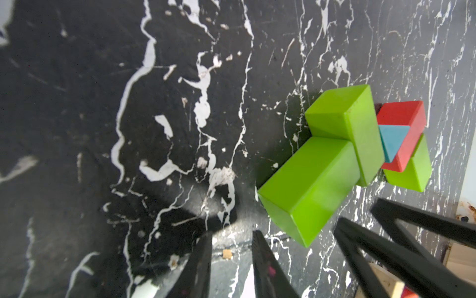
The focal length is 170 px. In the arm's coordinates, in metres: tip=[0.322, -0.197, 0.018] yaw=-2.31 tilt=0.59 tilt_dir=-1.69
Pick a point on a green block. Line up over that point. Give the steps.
Green block: at (305, 191)
Where the gripper would land: (226, 232)
Error right in the picture ≈ 0.032 m
Error up in the picture ≈ 0.028 m
Picture right, in the arm's axes = (cos(yaw), sin(yaw)) = (cos(-2.31), sin(-2.31)) = (-0.674, -0.739)
Picture up, in the arm's axes = (-sin(yaw), cos(yaw)) = (0.739, -0.674)
Move = error right * picture right + error up * picture up = 0.032 * (-0.674, -0.739) + 0.028 * (0.739, -0.674) = (-0.001, -0.043) m
Goal = tip + move = (0.322, -0.197) + (-0.001, -0.043) = (0.321, -0.240) m
Distance to move = sqrt((-0.001)^2 + (-0.043)^2) = 0.043 m
Lined up before moving (within 0.02 m)? 0.043 >= 0.02, so no
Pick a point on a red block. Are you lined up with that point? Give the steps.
Red block: at (405, 113)
Where the gripper would land: (226, 232)
Error right in the picture ≈ 0.167 m
Error up in the picture ≈ 0.069 m
Picture right, in the arm's axes = (cos(yaw), sin(yaw)) = (cos(-2.31), sin(-2.31)) = (-0.674, -0.739)
Picture up, in the arm's axes = (-sin(yaw), cos(yaw)) = (0.739, -0.674)
Move = error right * picture right + error up * picture up = 0.167 * (-0.674, -0.739) + 0.069 * (0.739, -0.674) = (-0.062, -0.170) m
Goal = tip + move = (0.322, -0.197) + (-0.062, -0.170) = (0.260, -0.367) m
Distance to move = sqrt((-0.062)^2 + (-0.170)^2) = 0.181 m
Lined up (within 0.02 m)? 0.181 >= 0.02, so no
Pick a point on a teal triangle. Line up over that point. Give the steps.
Teal triangle: at (392, 133)
Where the gripper would land: (226, 232)
Error right in the picture ≈ 0.123 m
Error up in the picture ≈ 0.054 m
Picture right, in the arm's axes = (cos(yaw), sin(yaw)) = (cos(-2.31), sin(-2.31)) = (-0.674, -0.739)
Picture up, in the arm's axes = (-sin(yaw), cos(yaw)) = (0.739, -0.674)
Move = error right * picture right + error up * picture up = 0.123 * (-0.674, -0.739) + 0.054 * (0.739, -0.674) = (-0.043, -0.127) m
Goal = tip + move = (0.322, -0.197) + (-0.043, -0.127) = (0.279, -0.324) m
Distance to move = sqrt((-0.043)^2 + (-0.127)^2) = 0.134 m
Lined up before moving (within 0.02 m)? 0.134 >= 0.02, so no
